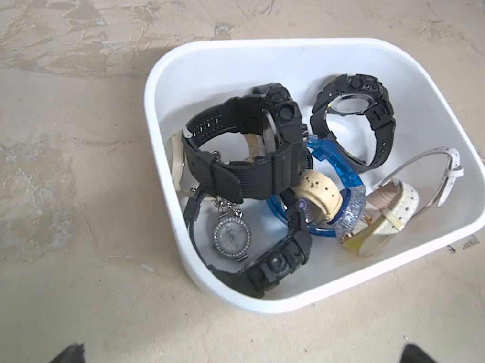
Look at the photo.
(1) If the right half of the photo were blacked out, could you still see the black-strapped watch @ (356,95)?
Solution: no
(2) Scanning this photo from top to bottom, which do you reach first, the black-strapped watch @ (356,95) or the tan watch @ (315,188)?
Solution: the black-strapped watch
